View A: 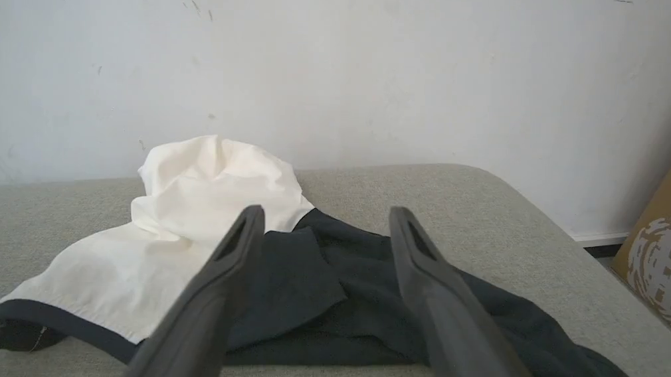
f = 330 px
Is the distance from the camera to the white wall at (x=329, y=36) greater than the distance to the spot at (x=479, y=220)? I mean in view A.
yes
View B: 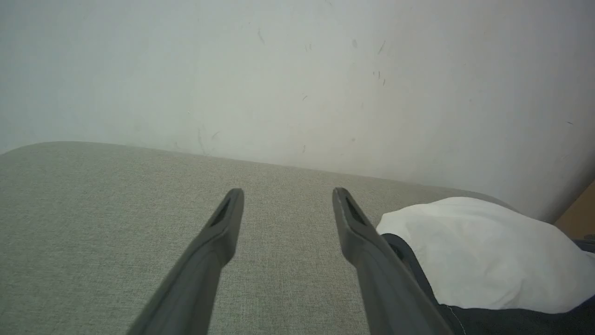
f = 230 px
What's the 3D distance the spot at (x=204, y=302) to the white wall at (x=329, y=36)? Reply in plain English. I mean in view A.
The distance from the spot at (x=204, y=302) to the white wall at (x=329, y=36) is 18.5 inches.
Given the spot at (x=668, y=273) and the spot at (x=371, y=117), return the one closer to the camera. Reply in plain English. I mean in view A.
Between the spot at (x=668, y=273) and the spot at (x=371, y=117), the one more in the foreground is the spot at (x=371, y=117).
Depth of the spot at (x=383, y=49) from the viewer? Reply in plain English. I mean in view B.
The distance from the camera to the spot at (x=383, y=49) is 19.9 inches.
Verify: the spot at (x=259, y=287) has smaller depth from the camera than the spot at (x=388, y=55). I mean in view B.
yes
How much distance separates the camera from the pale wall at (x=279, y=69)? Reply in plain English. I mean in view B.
The distance from the camera to the pale wall at (x=279, y=69) is 19.9 inches.
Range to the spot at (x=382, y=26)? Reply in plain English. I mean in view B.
The image puts the spot at (x=382, y=26) at a depth of 19.1 inches.
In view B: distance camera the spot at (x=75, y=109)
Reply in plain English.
The camera is separated from the spot at (x=75, y=109) by 19.5 inches.
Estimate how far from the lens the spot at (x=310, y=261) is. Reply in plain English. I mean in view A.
The depth of the spot at (x=310, y=261) is 9.9 inches.
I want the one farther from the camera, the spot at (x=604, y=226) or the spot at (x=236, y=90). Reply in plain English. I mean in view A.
Between the spot at (x=604, y=226) and the spot at (x=236, y=90), the more distant from the lens is the spot at (x=604, y=226).
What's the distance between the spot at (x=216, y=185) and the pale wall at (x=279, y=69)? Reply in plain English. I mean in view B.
As the crow flies, the spot at (x=216, y=185) to the pale wall at (x=279, y=69) is 11.8 inches.
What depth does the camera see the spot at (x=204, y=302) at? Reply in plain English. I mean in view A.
From the look of it, the spot at (x=204, y=302) is 2.9 inches from the camera.
